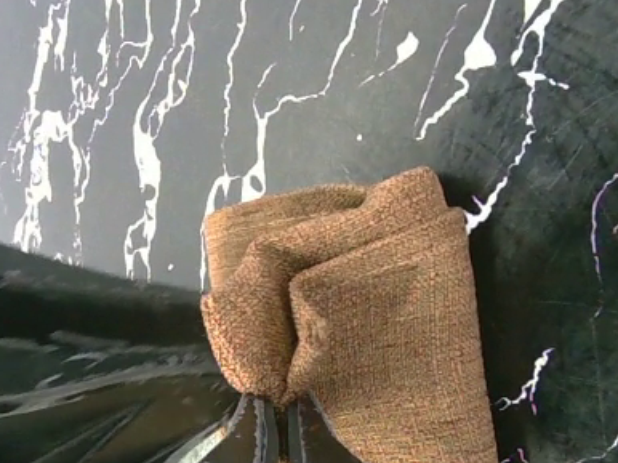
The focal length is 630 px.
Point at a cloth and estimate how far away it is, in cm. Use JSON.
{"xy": [340, 301], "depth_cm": 13.6}
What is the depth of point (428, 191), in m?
0.141
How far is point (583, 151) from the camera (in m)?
0.135
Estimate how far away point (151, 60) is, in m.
0.237
